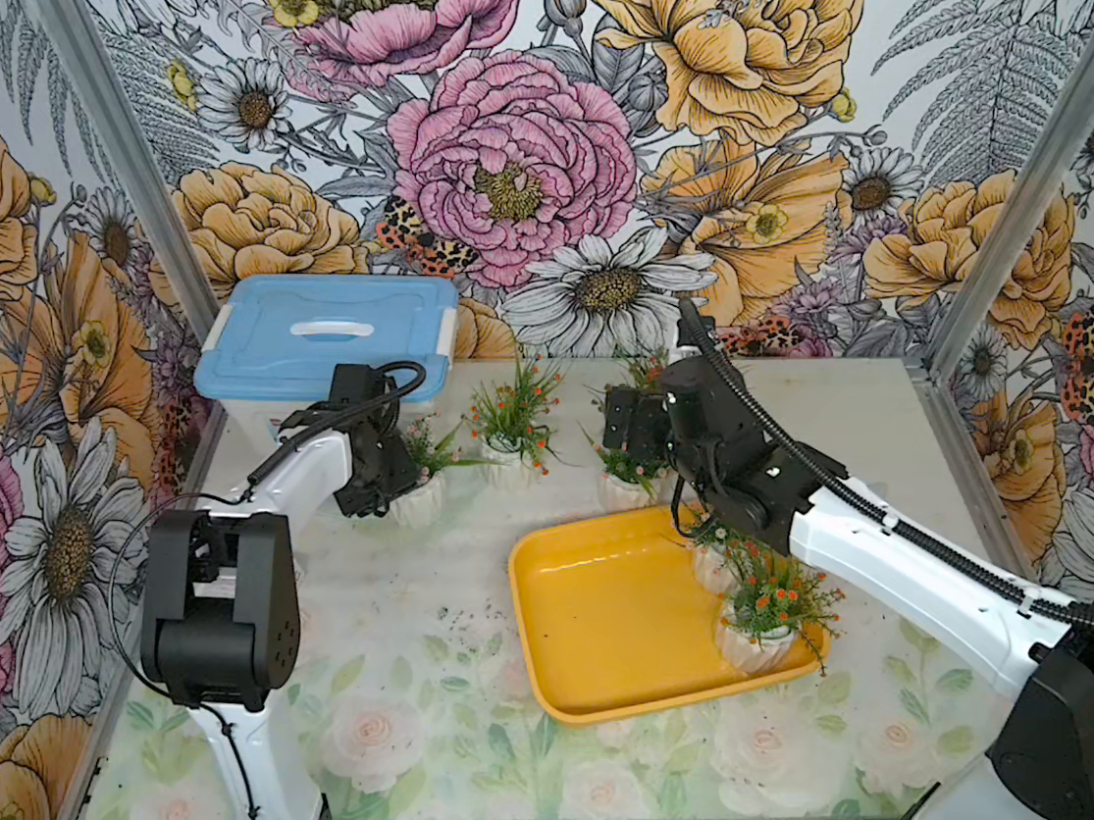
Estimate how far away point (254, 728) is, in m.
0.553
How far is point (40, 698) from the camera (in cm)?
81.7
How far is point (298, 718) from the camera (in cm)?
87.4
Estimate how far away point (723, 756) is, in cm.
84.8
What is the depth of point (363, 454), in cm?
74.2
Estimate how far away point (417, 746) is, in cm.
85.4
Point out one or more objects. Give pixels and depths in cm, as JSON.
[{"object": "yellow plastic tray", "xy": [614, 618], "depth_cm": 94.7}]
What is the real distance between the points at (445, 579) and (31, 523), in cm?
47.3
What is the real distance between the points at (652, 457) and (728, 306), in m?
0.536
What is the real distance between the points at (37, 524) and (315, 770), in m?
0.408
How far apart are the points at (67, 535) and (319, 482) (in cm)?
42.5
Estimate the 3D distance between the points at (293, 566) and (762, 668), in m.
0.584
